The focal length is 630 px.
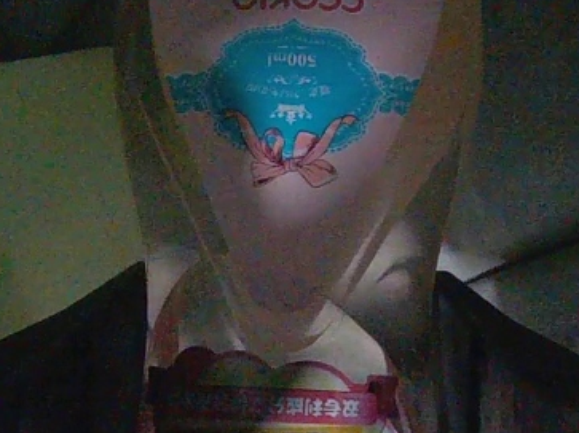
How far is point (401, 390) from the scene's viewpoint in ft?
0.367

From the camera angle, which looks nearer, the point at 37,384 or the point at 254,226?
the point at 37,384

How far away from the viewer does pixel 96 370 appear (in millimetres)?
102

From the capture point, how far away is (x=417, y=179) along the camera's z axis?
0.110 m

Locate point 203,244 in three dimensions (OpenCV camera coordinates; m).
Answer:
(-0.015, 0.005, 0.110)

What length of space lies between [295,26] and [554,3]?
11.5 centimetres

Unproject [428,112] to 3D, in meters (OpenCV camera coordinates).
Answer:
(0.024, -0.018, 0.109)

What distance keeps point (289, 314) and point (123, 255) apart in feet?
0.167

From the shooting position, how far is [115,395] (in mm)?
110

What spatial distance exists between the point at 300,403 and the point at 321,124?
4.8 centimetres

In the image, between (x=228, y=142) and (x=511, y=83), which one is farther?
(x=511, y=83)

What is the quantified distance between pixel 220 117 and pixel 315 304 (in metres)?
0.036

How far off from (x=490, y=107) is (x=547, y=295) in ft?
0.206

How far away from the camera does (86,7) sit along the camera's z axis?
0.687ft

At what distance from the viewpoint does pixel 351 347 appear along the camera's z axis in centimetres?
10.9

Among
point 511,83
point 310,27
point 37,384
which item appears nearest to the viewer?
point 37,384

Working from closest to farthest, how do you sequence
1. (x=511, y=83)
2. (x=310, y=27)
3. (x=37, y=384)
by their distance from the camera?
1. (x=37, y=384)
2. (x=310, y=27)
3. (x=511, y=83)

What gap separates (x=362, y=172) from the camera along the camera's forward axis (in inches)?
4.24

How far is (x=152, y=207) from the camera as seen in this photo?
113 millimetres

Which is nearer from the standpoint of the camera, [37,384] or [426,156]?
[37,384]

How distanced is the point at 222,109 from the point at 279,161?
1.3cm

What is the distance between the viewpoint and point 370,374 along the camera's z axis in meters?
0.110

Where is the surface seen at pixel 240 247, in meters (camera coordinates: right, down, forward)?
(-0.008, 0.005, 0.109)
